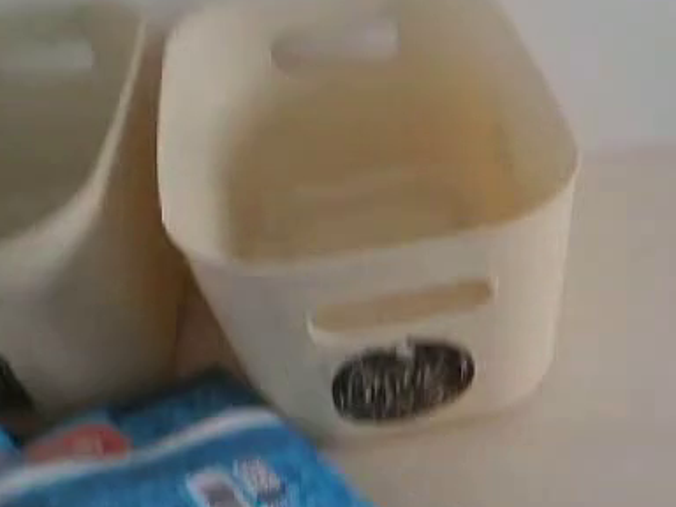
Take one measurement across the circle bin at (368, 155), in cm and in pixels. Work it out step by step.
Actual size ≈ 16.3 cm
Edge pixels: (168, 230), (572, 185)
Size in pixels = √((572 - 168)² + (230 - 185)²) = 406 px
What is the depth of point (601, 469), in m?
0.424
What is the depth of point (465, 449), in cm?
43.8
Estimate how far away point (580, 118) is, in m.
0.566
